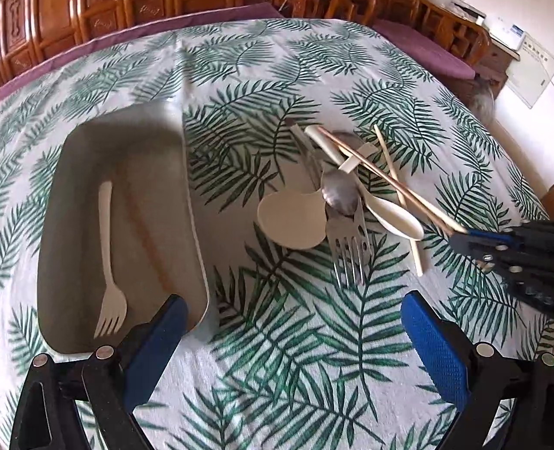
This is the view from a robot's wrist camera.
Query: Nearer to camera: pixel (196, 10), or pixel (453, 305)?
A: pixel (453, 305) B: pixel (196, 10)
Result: A: pixel (453, 305)
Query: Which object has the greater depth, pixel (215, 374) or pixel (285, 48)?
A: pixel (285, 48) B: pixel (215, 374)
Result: A: pixel (285, 48)
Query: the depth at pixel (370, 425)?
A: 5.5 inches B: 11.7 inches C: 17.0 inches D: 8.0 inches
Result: A: 5.5 inches
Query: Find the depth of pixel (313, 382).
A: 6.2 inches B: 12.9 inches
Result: A: 6.2 inches
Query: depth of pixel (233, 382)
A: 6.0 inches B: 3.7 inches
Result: A: 6.0 inches
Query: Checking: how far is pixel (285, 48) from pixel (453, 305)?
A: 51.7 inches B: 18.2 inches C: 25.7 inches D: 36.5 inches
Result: B: 18.2 inches
